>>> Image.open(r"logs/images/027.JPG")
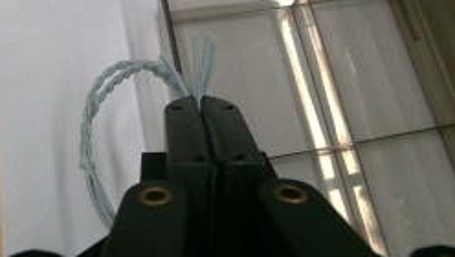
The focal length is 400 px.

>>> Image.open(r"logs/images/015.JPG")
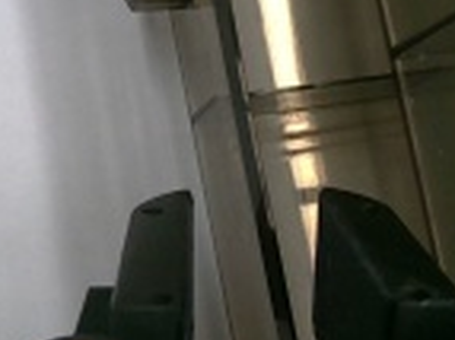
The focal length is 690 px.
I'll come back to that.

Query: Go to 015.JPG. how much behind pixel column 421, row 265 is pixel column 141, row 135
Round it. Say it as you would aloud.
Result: Six centimetres
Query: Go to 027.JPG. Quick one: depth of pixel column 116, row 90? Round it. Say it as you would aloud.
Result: Seventeen centimetres
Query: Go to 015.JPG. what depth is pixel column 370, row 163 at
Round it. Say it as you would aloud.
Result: Twelve centimetres
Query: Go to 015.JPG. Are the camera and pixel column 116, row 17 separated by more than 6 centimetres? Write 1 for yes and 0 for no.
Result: 1
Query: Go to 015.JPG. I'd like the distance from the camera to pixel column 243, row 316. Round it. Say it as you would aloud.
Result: Eleven centimetres
